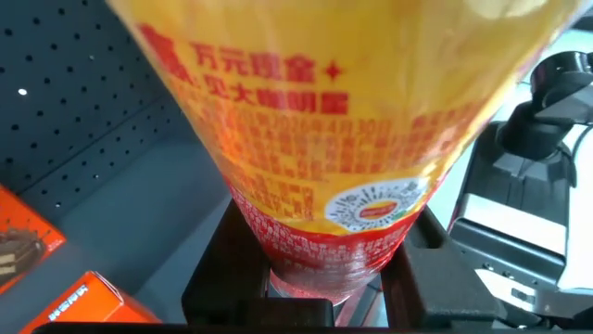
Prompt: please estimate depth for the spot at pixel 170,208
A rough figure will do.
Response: 37 cm

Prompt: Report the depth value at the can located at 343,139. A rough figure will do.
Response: 4 cm

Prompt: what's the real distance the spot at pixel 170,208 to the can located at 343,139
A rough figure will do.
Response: 37 cm

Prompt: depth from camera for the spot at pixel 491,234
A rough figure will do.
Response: 41 cm

